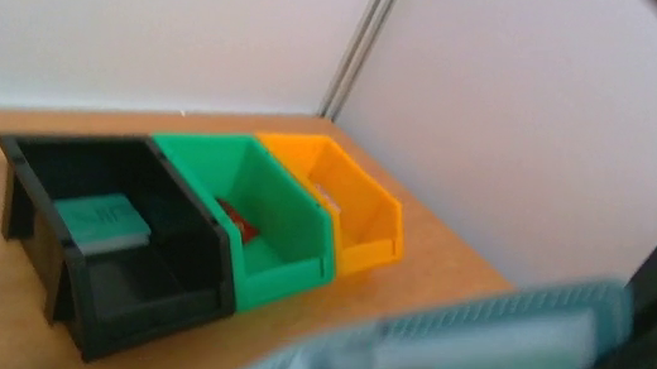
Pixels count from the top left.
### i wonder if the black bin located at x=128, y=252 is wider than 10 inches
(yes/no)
no

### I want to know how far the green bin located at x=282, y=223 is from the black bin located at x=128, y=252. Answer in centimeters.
That's roughly 15.4 centimeters.

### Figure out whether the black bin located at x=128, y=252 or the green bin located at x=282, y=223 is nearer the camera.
The black bin is closest.

